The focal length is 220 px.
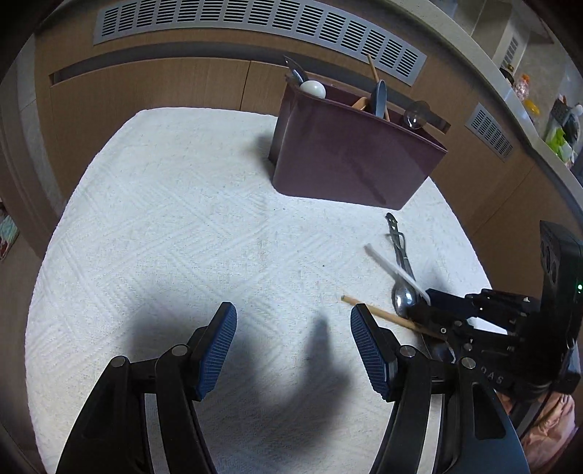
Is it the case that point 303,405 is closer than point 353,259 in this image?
Yes

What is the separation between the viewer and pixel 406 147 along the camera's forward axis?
184 millimetres

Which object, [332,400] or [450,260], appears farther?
[450,260]

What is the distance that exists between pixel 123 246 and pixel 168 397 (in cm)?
13.6

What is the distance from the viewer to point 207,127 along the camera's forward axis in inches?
10.48

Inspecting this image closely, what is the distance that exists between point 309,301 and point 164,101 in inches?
15.56

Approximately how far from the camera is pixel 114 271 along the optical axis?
124 millimetres

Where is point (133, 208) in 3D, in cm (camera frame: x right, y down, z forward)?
(-13.9, -3.4, 15.8)

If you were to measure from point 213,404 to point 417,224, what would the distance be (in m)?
0.29

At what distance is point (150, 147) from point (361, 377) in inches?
12.26

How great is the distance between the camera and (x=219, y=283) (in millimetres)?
148

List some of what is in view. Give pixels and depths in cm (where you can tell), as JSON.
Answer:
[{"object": "metal spoon", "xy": [402, 295], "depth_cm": 18.0}, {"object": "white towel", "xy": [175, 226], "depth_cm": 16.2}, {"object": "wooden stick", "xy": [379, 314]}, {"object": "white plastic spoon", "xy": [394, 269], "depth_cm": 20.4}, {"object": "maroon utensil holder", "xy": [349, 160], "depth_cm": 19.3}]

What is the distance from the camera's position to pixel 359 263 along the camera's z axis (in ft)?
0.64

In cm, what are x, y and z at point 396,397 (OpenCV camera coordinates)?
(3.8, 5.4, 6.1)

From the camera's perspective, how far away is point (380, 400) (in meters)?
0.12

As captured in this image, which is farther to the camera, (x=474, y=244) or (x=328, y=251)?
(x=474, y=244)

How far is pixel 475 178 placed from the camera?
499mm

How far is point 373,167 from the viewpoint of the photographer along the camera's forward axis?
203 mm
